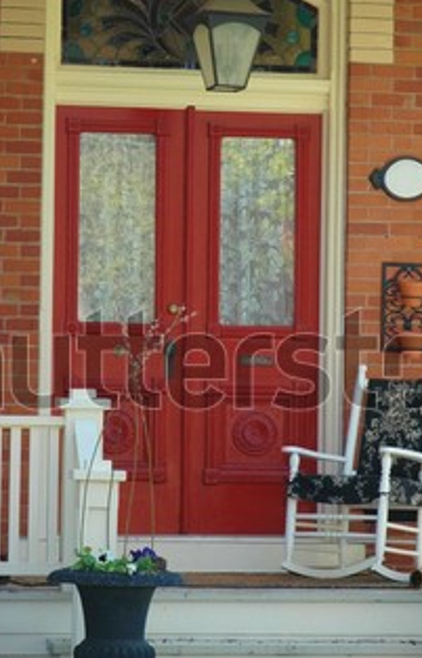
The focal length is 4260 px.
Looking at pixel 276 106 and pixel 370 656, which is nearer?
pixel 370 656

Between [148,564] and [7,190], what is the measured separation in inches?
180

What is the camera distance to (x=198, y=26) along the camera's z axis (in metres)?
21.1

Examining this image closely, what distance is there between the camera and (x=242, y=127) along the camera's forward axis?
22436 millimetres

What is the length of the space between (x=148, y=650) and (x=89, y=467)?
146cm

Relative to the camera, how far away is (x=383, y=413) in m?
21.7

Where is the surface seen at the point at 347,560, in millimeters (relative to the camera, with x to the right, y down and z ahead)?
(701, 1187, 21859)

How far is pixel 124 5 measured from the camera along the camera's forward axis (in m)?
22.2

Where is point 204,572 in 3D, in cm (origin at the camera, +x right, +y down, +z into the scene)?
(-3, 124, 2172)

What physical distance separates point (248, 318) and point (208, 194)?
2.25 feet

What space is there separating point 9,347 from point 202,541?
58.2 inches

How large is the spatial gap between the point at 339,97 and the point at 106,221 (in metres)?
1.39

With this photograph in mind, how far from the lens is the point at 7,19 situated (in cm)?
2157

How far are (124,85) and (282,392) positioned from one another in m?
1.81

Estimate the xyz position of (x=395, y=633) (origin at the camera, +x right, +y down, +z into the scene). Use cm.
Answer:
(84, 139, 1939)

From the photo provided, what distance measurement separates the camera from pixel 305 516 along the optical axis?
21.5 meters

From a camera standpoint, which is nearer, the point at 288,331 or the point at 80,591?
the point at 80,591

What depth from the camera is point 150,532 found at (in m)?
22.1

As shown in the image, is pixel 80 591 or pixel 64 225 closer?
pixel 80 591

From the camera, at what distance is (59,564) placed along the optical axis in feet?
62.5

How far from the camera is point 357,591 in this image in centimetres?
1947
